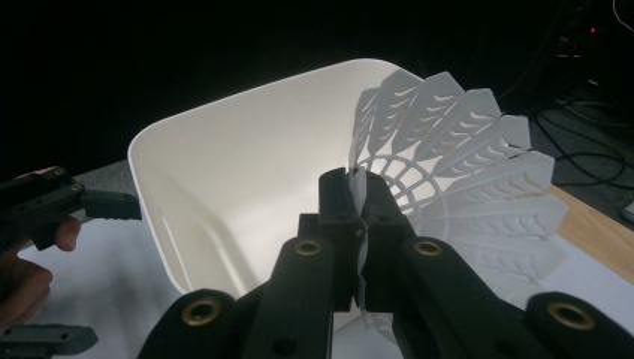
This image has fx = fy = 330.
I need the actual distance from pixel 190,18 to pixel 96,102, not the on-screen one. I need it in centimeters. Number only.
38.8
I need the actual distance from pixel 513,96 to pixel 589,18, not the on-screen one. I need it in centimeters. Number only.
63.2
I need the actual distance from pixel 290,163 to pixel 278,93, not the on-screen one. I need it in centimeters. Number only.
8.8
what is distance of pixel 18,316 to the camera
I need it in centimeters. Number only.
24.1
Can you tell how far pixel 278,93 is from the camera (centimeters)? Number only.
31.4
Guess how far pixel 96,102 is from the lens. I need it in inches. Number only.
39.1
